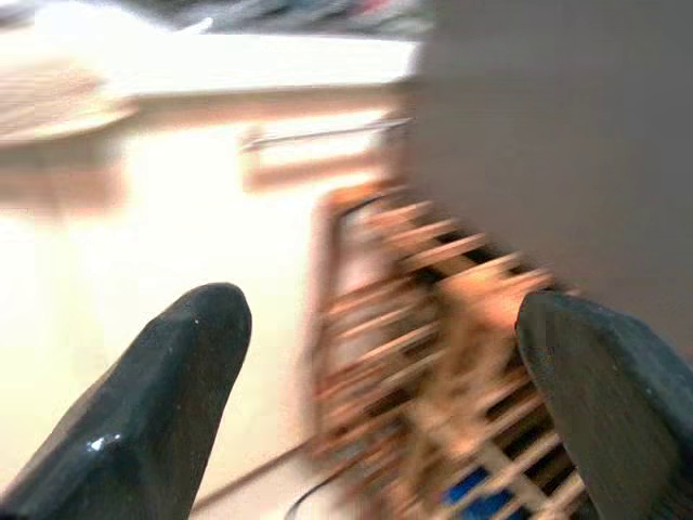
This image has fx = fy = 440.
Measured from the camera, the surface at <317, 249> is 56.9 centimeters away.
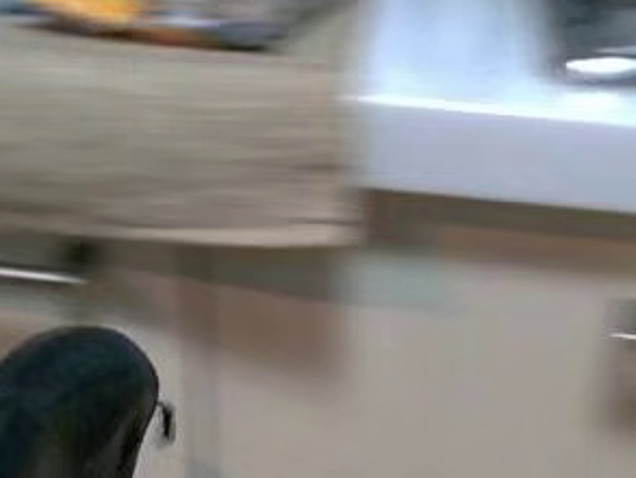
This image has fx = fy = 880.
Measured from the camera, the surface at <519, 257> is 36.9 centimeters away.
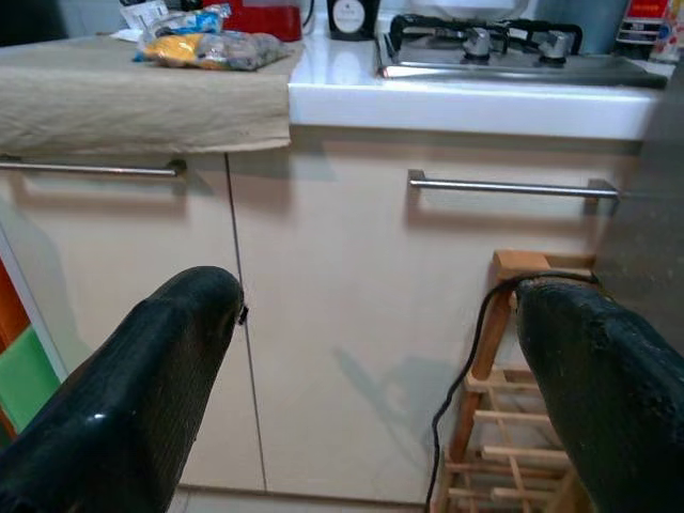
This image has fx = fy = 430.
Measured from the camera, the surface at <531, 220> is 46.2 centimeters away.
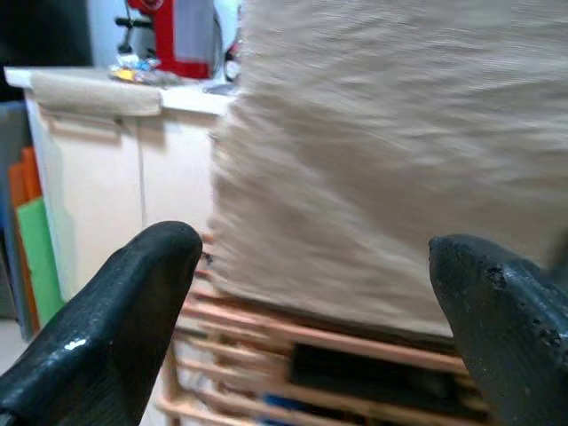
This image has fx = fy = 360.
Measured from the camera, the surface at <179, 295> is 9.2 centimeters away.
